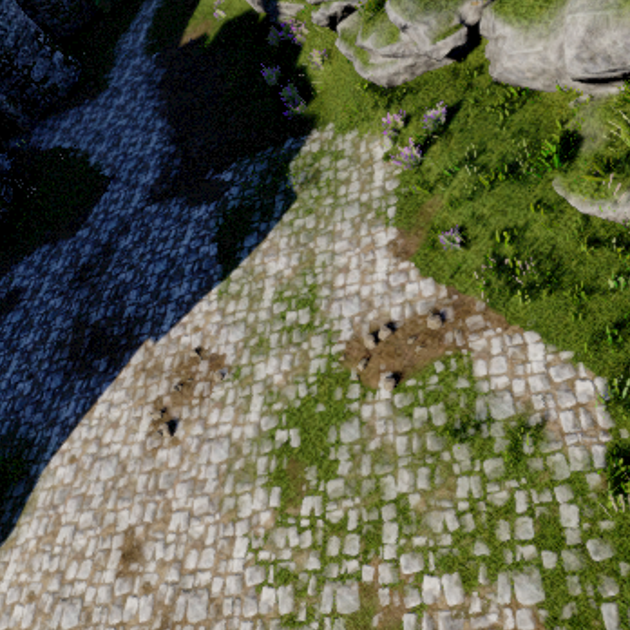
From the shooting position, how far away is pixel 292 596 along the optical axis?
9.50 meters

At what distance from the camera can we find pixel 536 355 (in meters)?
9.77

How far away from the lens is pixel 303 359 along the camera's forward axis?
12.0 meters

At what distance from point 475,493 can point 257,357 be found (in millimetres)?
5488

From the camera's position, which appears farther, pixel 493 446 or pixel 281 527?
pixel 281 527

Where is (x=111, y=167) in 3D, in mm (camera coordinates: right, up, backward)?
(-7039, 5176, -20768)

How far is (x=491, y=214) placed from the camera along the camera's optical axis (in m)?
11.3

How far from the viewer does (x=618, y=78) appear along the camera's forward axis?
9.95 meters

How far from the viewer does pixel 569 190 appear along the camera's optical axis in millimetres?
10675

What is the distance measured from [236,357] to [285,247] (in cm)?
302

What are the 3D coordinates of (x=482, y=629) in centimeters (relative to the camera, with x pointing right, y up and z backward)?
(237, -440, -802)

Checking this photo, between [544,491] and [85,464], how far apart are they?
961 cm

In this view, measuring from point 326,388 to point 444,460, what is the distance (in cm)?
282

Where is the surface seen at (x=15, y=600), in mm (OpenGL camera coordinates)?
(-5876, -5632, -12018)

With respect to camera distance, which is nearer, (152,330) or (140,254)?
(152,330)

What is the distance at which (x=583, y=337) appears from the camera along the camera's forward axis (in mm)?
9564

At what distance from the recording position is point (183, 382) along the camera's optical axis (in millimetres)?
13123

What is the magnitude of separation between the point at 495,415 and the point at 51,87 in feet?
81.1

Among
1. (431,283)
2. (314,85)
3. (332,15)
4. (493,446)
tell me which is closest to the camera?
(493,446)

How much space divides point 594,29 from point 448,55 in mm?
4211

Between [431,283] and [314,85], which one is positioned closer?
[431,283]

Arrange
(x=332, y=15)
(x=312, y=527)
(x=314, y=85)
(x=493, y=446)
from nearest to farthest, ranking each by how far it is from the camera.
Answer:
(x=493, y=446) < (x=312, y=527) < (x=332, y=15) < (x=314, y=85)

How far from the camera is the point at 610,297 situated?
31.9 feet
